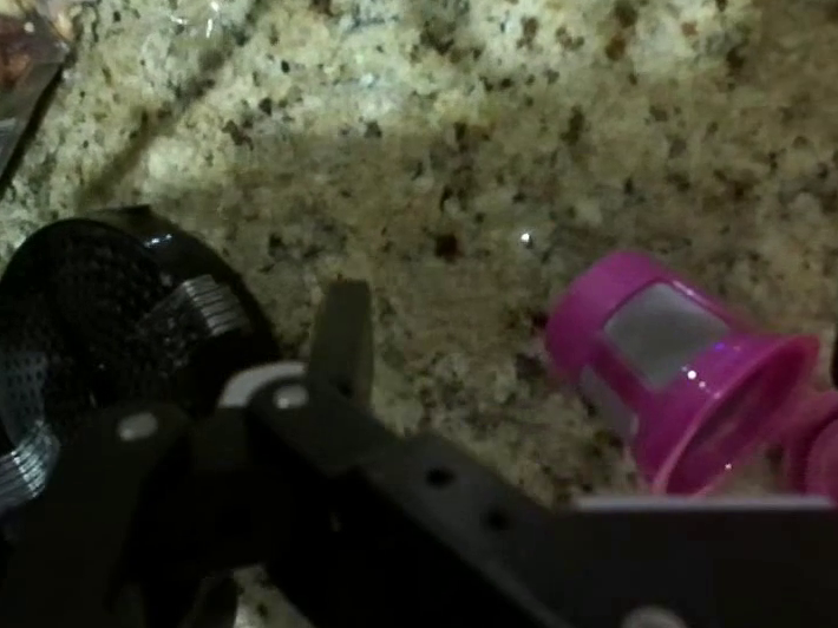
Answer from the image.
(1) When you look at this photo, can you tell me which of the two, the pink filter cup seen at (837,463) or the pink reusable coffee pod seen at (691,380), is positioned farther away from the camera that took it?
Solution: the pink filter cup
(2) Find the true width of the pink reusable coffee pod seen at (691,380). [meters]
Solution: about 0.038 meters
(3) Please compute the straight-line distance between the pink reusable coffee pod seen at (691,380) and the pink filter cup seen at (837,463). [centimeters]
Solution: about 5.6 centimeters
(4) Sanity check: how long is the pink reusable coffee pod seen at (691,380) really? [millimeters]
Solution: about 61 millimeters
